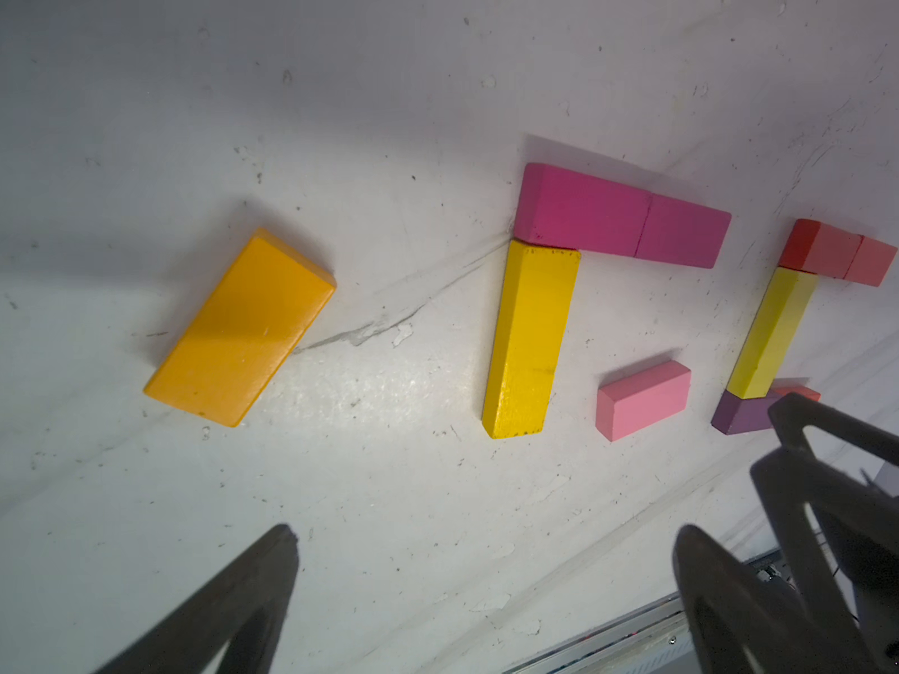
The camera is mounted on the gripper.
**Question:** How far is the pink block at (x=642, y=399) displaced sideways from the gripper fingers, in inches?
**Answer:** right: 3.6

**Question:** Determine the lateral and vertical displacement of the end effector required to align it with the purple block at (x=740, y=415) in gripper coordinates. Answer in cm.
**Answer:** right: 18.4 and down: 8.8

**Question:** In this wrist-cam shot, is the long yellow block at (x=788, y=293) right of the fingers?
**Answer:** Yes.

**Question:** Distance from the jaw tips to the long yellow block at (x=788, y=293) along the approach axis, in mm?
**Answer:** 169

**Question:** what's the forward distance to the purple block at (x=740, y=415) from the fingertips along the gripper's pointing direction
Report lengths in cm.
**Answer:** 15.9

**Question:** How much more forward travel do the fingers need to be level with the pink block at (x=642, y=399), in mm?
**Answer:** 122

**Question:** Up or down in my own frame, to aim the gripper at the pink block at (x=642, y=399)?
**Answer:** down

